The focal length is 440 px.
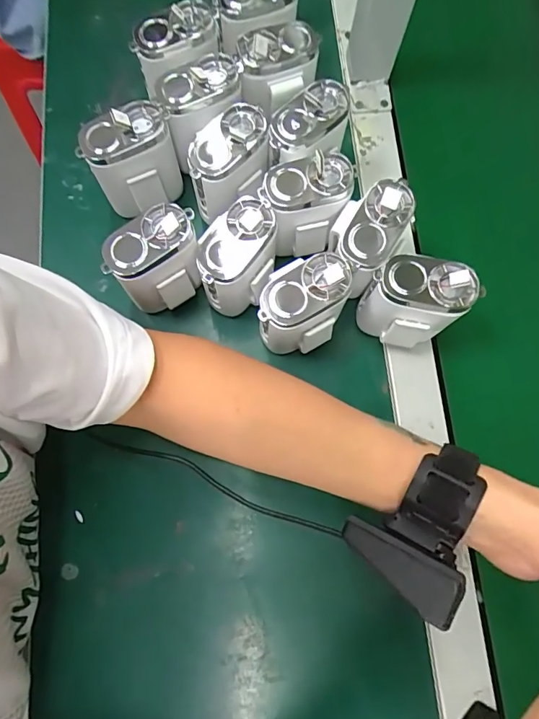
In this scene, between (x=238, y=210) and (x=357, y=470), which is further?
(x=238, y=210)

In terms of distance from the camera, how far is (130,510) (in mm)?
347

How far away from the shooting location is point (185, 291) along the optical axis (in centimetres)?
36.0

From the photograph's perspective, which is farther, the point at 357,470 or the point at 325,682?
the point at 325,682

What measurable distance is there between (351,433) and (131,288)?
19.1cm

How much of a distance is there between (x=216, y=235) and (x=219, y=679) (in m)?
0.328

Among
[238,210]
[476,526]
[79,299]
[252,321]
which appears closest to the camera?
[476,526]

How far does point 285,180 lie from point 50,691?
41.6 cm

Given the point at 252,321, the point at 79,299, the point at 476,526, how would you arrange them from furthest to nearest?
the point at 252,321 > the point at 79,299 > the point at 476,526

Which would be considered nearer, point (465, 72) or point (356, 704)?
point (356, 704)

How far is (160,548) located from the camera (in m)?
0.342

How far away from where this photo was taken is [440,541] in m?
0.248

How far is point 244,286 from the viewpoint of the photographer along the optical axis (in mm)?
340

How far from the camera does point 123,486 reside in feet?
1.147

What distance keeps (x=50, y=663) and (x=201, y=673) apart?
0.112 meters

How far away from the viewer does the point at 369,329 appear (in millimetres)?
378

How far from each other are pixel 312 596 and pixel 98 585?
165 mm

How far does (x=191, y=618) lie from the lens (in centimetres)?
33.5

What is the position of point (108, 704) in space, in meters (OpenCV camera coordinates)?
(-0.118, 0.253, 0.318)

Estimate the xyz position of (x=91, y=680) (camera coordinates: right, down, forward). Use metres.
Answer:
(-0.131, 0.237, 0.320)

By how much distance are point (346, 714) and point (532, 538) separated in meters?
0.217

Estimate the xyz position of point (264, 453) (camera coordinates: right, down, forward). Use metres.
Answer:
(-0.003, 0.061, 0.283)

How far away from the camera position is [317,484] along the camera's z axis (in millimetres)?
289
